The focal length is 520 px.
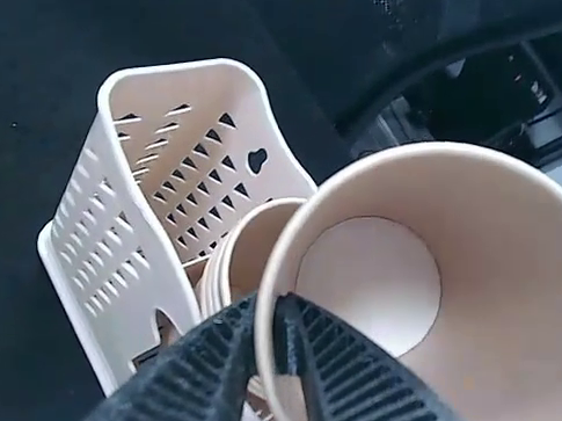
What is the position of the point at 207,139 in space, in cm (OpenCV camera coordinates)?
(-4.1, -3.9, 29.6)

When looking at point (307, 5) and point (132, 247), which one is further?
point (307, 5)

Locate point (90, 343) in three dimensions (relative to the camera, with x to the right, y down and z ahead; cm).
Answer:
(-10.7, 7.5, 30.2)

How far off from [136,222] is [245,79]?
0.093 meters

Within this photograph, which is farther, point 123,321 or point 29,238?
point 29,238

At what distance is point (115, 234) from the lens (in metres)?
0.228

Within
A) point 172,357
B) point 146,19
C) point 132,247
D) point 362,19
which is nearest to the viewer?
point 172,357

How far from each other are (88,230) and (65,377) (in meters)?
0.099

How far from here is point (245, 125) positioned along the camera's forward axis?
0.269 meters

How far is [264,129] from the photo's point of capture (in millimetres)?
259

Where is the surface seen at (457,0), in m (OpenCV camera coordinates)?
(0.168, -0.200, 0.497)

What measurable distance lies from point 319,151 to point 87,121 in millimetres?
194

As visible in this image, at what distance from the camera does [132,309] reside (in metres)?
0.240

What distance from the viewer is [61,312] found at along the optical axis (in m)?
0.305

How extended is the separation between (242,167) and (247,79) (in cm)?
4.9

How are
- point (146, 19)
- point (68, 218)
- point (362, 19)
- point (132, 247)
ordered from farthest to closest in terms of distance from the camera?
1. point (362, 19)
2. point (146, 19)
3. point (68, 218)
4. point (132, 247)

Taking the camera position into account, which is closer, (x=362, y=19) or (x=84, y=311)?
(x=84, y=311)

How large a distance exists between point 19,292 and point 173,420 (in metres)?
0.246

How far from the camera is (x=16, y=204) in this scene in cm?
31.2

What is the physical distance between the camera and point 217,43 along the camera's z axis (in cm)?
42.9

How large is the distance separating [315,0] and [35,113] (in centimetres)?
32.0

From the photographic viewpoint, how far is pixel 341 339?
0.105 metres

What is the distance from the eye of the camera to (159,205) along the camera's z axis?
1.158 feet
